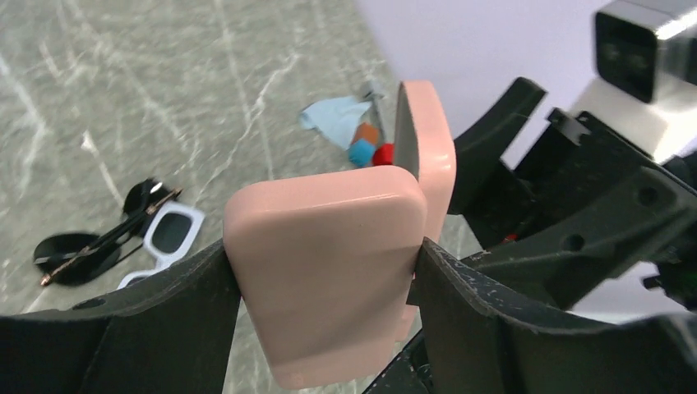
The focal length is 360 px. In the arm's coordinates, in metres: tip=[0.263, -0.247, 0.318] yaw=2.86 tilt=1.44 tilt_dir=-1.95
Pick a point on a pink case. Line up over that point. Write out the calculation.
Pink case: pixel (323, 237)
Where the gripper would land: (333, 240)
Offset right in the image ≈ -0.019 m
Offset up in the image ≈ -0.012 m
Image right, in the arm's axes = (cos(yaw), sin(yaw)) = (cos(2.86), sin(2.86)) = (-0.961, 0.278)
Image up, in the arm's axes = (-sin(yaw), cos(yaw)) = (-0.278, -0.961)
Move = offset right × image right + offset up × image up = -0.019 × (-0.961, 0.278) + (-0.012) × (-0.278, -0.961) = (0.022, 0.006) m
Target = tip + move = (0.263, -0.247) + (0.022, 0.006) = (0.285, -0.241) m
Length of the move = √(0.022² + 0.006²) = 0.023 m
Lined up before moving (within 0.02 m)? 0.023 ≥ 0.02, so no
